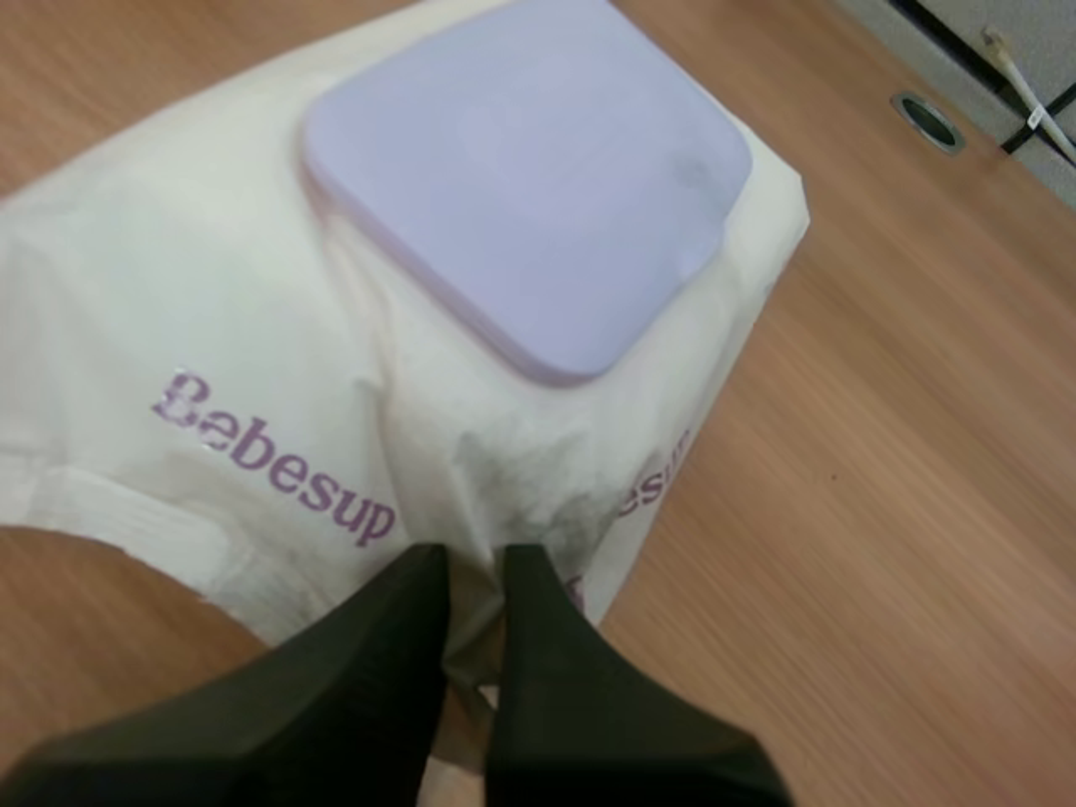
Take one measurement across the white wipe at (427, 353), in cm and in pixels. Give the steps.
True size ≈ 13.6 cm
Endpoints: (67, 166), (672, 480)
Size in pixels = √((672 − 67)² + (480 − 166)²) = 682 px
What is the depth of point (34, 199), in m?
0.12
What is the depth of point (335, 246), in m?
0.12
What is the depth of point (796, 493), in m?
0.22
